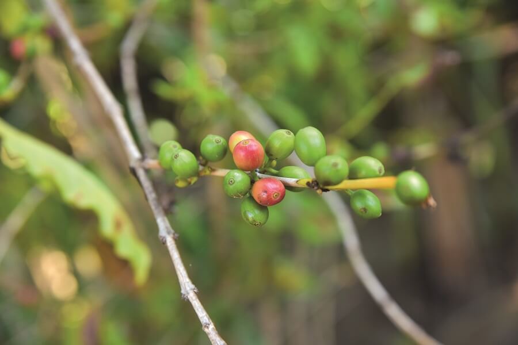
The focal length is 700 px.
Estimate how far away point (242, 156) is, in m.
0.271
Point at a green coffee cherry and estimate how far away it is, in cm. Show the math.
Location: (309, 145)
Edges: (307, 127), (312, 165)
Span in pixels = sqrt((312 - 307)^2 + (165 - 127)^2) = 38 px
Physical span ≈ 1.5 cm
Depth = focal length * physical span / span in pixels = 700 * 1.5 / 38 = 27.6 cm
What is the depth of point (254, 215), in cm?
27.3
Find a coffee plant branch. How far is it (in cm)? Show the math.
Location: (297, 181)
Edges: (142, 164), (392, 187)
Span in pixels = sqrt((392 - 142)^2 + (187 - 164)^2) = 251 px
Physical span ≈ 9.4 cm
Depth = focal length * physical span / span in pixels = 700 * 9.4 / 251 = 26.2 cm
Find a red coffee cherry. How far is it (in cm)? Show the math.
Location: (268, 191)
Edges: (251, 192), (285, 191)
Span in pixels = sqrt((285 - 251)^2 + (192 - 191)^2) = 34 px
Physical span ≈ 1.3 cm
Depth = focal length * physical span / span in pixels = 700 * 1.3 / 34 = 26.8 cm
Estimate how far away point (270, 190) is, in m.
0.262
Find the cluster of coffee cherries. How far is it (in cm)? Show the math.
Location: (269, 161)
Edges: (159, 156), (428, 188)
Span in pixels = sqrt((428 - 159)^2 + (188 - 156)^2) = 271 px
Physical span ≈ 10.5 cm
Depth = focal length * physical span / span in pixels = 700 * 10.5 / 271 = 27.1 cm
